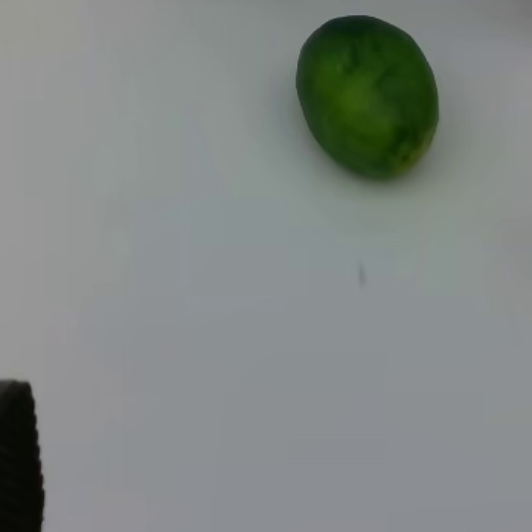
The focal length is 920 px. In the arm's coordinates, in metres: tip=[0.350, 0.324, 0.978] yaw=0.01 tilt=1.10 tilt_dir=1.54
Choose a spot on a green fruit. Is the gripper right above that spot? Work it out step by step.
Green fruit: pixel (368, 99)
Going straight down, the gripper lands: below the picture
Gap right in the picture ≈ 0.046 m
Gap up in the picture ≈ 0.242 m
Picture right, in the arm's axes = (cos(yaw), sin(yaw)) = (cos(0.01), sin(0.01)) = (1.000, 0.010)
Picture up, in the arm's axes = (-sin(yaw), cos(yaw)) = (-0.010, 1.000)
Move = gap right × picture right + gap up × picture up = 0.046 × (1.000, 0.010) + 0.242 × (-0.010, 1.000) = (0.044, 0.242) m
New position = tip + move = (0.350, 0.324) + (0.044, 0.242) = (0.394, 0.566) m
Distance to move = √(0.044² + 0.242²) = 0.246 m
Lined up (within 0.02 m)? 0.246 ≥ 0.02, so no
